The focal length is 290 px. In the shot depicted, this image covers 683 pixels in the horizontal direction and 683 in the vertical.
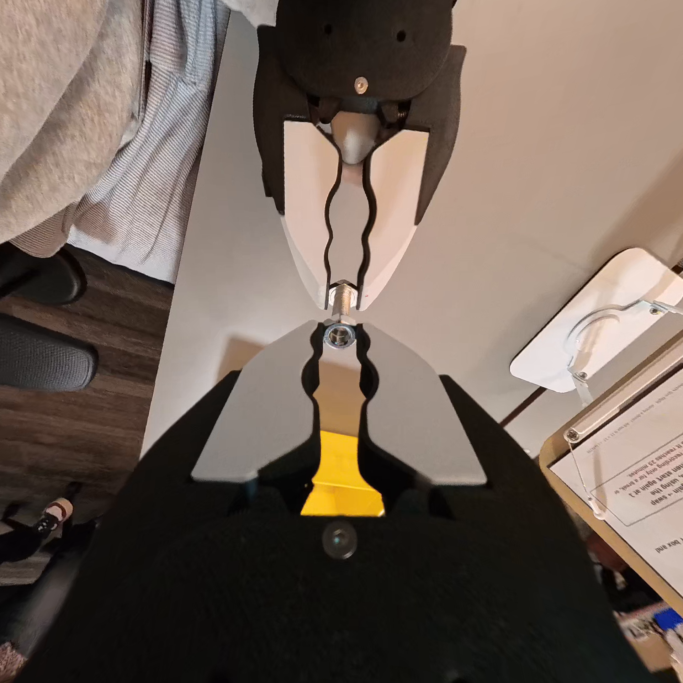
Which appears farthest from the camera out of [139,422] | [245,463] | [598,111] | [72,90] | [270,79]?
[139,422]

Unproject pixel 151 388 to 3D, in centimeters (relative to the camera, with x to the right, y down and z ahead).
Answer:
(-86.7, 21.4, 130.9)

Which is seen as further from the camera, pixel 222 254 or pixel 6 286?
pixel 6 286

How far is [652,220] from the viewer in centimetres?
34.7

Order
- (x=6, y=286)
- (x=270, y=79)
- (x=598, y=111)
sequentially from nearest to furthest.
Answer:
1. (x=270, y=79)
2. (x=598, y=111)
3. (x=6, y=286)

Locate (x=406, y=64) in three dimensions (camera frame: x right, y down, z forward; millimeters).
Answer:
(28, -117, 121)

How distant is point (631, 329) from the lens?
17.38 inches

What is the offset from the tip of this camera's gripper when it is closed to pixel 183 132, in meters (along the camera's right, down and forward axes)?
(-0.168, -0.216, 0.161)

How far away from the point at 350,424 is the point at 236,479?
446 mm

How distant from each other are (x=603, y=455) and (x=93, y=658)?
446mm

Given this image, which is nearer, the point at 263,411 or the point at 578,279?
the point at 263,411

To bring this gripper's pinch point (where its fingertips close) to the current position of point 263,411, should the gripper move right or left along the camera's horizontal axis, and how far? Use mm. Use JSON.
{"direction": "left", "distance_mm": 22}

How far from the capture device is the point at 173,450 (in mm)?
69

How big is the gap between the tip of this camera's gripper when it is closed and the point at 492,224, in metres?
0.280

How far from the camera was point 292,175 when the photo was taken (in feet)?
0.458

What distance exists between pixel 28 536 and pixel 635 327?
237.5 centimetres

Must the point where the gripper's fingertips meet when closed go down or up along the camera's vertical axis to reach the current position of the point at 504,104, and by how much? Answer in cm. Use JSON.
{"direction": "up", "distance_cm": 21.0}

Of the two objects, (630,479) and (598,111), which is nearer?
(598,111)

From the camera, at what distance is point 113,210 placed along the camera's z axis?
333mm

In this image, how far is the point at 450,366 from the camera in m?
0.446

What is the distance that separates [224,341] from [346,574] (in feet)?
1.171

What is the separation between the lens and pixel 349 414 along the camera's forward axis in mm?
477

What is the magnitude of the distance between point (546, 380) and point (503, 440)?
51.7 cm

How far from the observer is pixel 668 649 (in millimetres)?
2526

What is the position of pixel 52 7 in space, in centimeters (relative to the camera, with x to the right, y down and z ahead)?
(-17.1, -19.7, 16.9)

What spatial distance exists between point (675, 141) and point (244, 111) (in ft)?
1.429

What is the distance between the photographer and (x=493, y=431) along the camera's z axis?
76 millimetres
